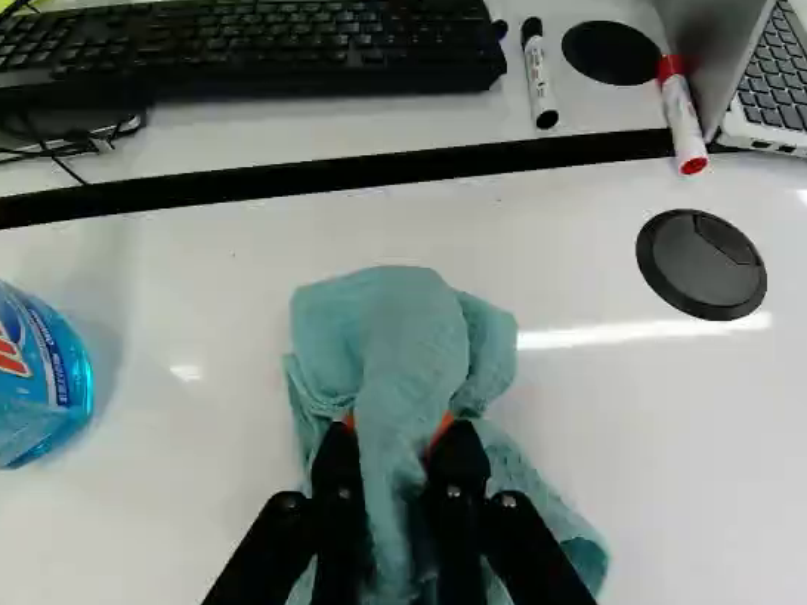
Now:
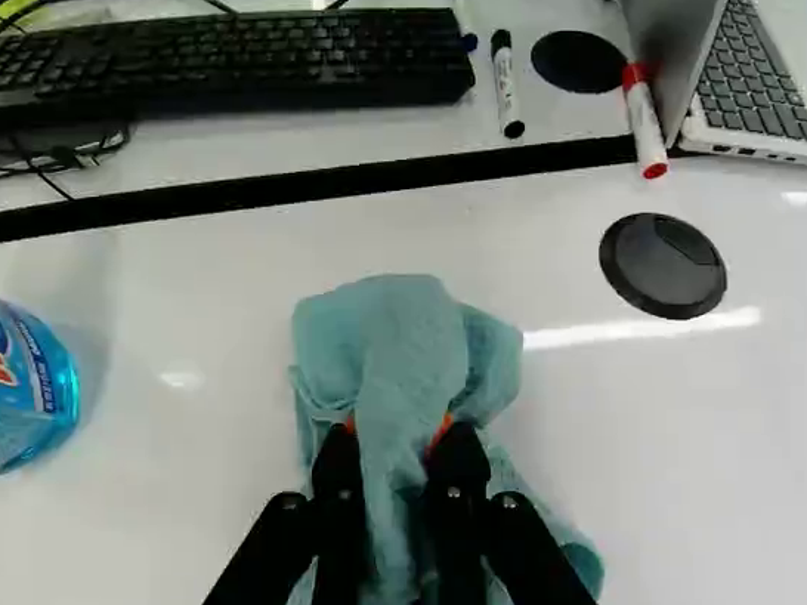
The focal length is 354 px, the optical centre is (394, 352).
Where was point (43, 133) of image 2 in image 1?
[57, 116]
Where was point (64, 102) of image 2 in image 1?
[80, 84]
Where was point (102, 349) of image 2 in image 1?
[118, 341]
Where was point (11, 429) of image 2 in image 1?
[22, 422]
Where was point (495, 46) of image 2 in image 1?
[526, 34]
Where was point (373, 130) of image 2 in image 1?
[399, 119]
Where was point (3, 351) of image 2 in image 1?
[16, 340]
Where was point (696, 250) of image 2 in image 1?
[736, 249]
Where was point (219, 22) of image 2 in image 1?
[240, 5]
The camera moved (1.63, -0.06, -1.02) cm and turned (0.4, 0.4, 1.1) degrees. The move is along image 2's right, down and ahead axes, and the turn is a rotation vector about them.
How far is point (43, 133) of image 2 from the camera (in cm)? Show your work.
In image 1: (57, 116)
Lens distortion: too large to triangulate
Depth: about 28.4 cm
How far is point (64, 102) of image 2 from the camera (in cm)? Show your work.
In image 1: (80, 84)
Lens distortion: too large to triangulate
Depth: about 26.9 cm
